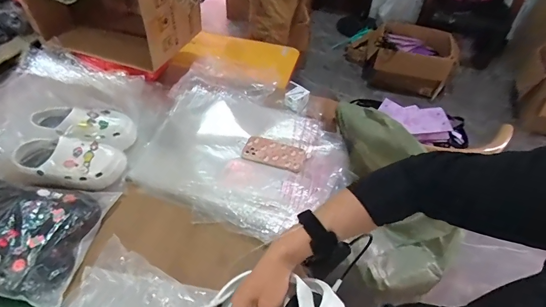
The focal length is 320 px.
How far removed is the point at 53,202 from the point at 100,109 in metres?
0.27

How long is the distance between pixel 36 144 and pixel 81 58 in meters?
0.32

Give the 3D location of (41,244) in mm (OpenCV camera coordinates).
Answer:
(-443, 174, 615)

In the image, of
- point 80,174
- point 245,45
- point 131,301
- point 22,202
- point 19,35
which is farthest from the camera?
point 19,35

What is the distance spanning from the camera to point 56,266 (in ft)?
2.00

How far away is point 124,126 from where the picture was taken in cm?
82.3

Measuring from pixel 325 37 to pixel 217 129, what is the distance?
1.55 m

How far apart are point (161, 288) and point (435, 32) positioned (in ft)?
6.40

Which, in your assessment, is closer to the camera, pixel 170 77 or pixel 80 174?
pixel 80 174

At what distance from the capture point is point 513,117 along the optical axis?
171.1cm

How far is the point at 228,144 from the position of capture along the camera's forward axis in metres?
0.85

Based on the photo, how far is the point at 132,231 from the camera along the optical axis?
0.74m

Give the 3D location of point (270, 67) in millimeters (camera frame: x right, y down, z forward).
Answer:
(-9, -365, 1368)

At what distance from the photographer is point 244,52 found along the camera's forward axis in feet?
4.38

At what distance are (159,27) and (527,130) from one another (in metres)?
1.73

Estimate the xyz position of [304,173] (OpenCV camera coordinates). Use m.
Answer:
(0.079, 0.051, 0.793)

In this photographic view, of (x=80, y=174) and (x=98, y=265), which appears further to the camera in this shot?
(x=80, y=174)

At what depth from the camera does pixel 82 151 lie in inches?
29.47

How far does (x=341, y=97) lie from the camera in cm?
193.3

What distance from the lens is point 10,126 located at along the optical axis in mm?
819

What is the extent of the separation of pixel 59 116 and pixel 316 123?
2.153 feet

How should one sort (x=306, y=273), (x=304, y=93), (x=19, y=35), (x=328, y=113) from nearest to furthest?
(x=306, y=273) → (x=304, y=93) → (x=328, y=113) → (x=19, y=35)

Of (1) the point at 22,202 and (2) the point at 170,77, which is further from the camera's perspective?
(2) the point at 170,77
